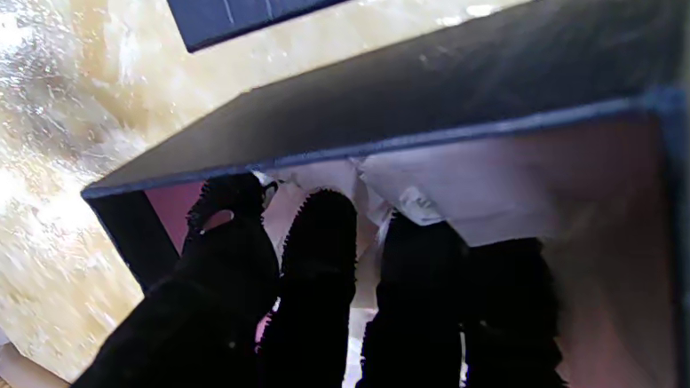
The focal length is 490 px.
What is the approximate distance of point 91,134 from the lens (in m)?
0.252

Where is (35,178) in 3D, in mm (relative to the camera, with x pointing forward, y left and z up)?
(318, 222, 13)

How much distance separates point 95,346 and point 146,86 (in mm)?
348

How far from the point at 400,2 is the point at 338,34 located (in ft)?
0.071

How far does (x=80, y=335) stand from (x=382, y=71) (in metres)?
0.459

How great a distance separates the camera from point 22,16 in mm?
231

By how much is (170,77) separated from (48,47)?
0.292ft

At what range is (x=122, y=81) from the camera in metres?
0.217

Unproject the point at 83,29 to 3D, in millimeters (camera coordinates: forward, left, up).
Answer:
(212, 119, 76)

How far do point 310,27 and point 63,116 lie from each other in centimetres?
17.9

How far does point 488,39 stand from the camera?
115 mm

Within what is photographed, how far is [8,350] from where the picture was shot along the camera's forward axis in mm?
698

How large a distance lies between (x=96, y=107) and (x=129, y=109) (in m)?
0.028

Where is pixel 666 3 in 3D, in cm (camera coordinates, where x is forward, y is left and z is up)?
(9.5, -5.3, 3.1)

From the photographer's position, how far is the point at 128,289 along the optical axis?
331mm

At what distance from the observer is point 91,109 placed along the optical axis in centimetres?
24.1

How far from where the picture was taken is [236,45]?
0.176 metres

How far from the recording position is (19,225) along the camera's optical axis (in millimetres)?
382
